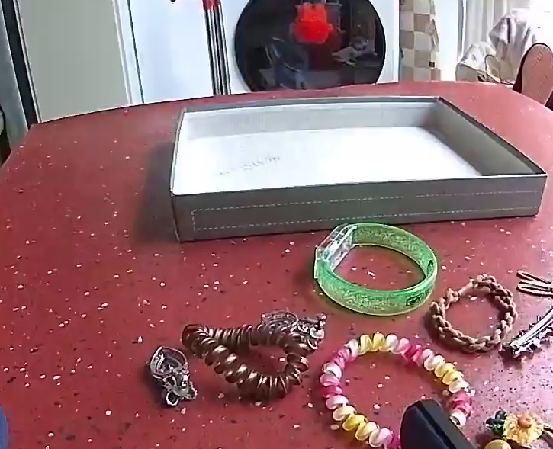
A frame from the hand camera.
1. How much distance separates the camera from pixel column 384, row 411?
Close to 19.4 cm.
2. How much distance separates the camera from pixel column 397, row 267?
Close to 28.8 cm.
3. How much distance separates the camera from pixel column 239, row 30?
Close to 136.0 cm.
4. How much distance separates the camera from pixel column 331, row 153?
Close to 43.2 cm.
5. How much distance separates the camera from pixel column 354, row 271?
Close to 28.5 cm.
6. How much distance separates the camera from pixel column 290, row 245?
Close to 30.8 cm.
